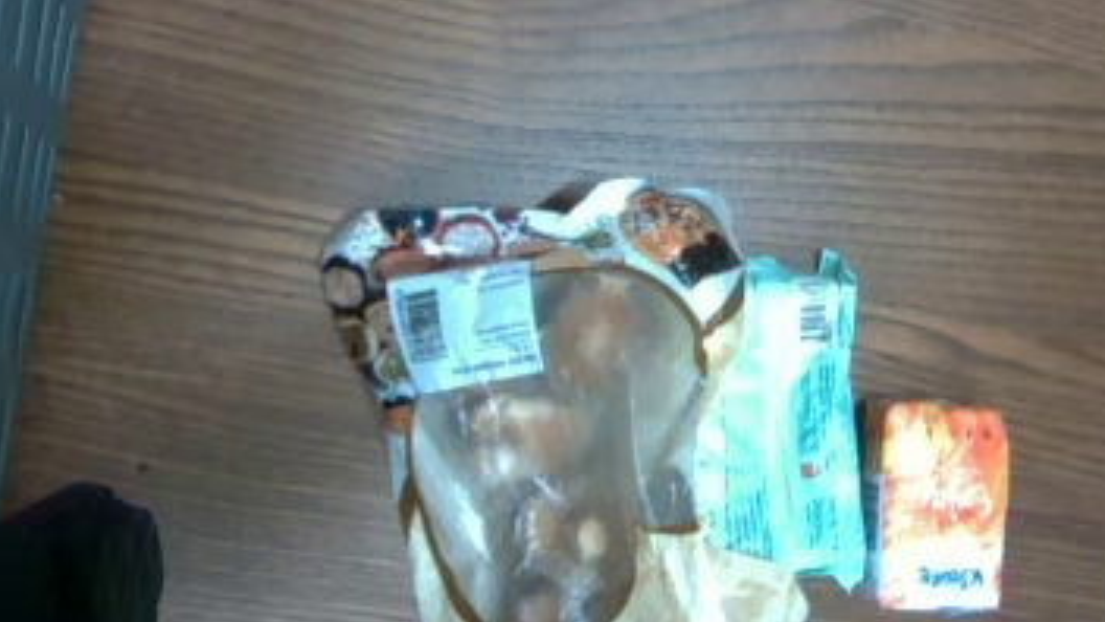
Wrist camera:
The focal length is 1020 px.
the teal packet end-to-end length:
4.3 inches
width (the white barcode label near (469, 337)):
1.8 inches
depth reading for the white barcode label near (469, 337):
13.4 inches
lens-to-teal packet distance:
14.7 inches
